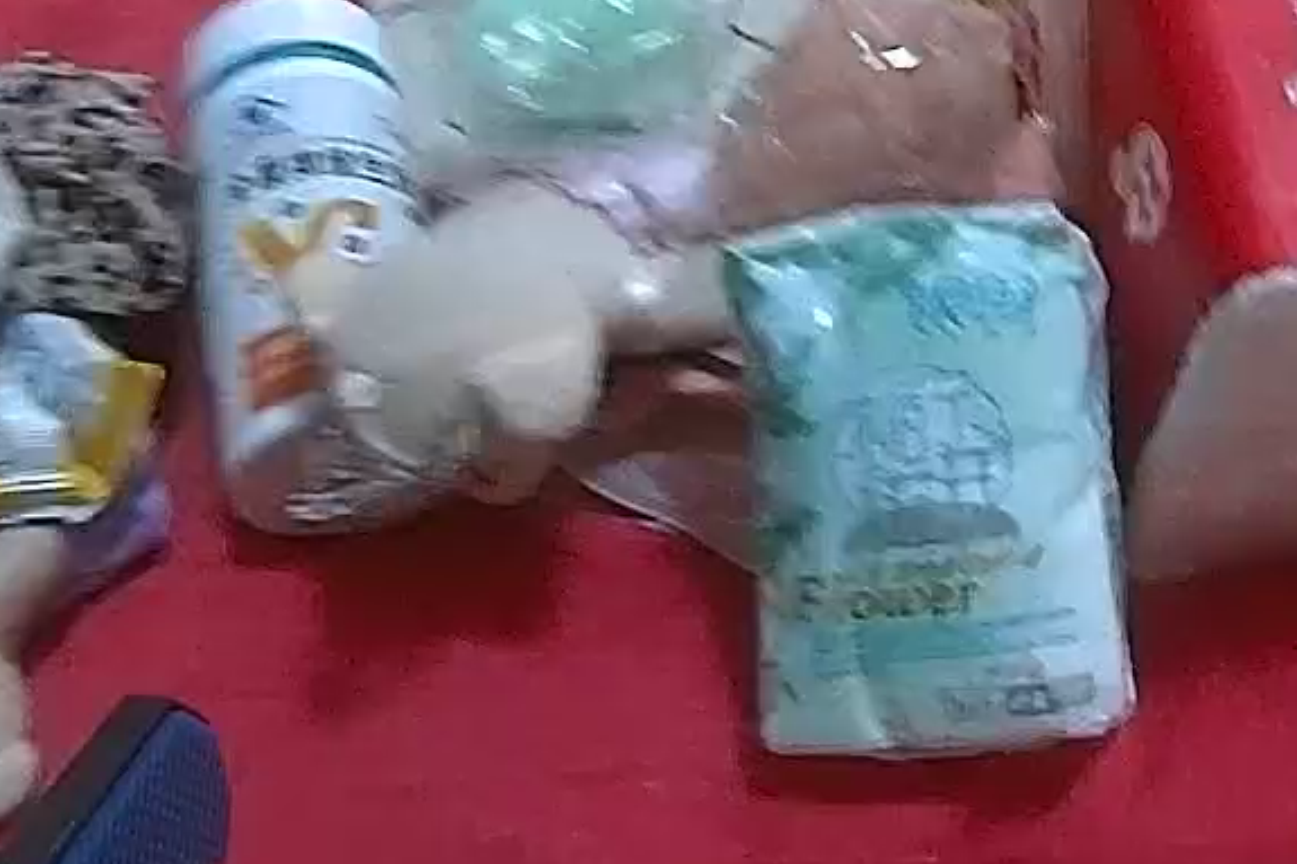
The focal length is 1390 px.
If this photo were placed immediately to the left of another photo, would the green tissue pack be closer to the join than to this photo's outer edge? yes
Which way should the green tissue pack slide to get closer to the centre of the photo, right or left? left
If objects were handed over in order from the top of the image to the bottom, which of the green tissue pack or the beige plush animal would be handed over last? the green tissue pack
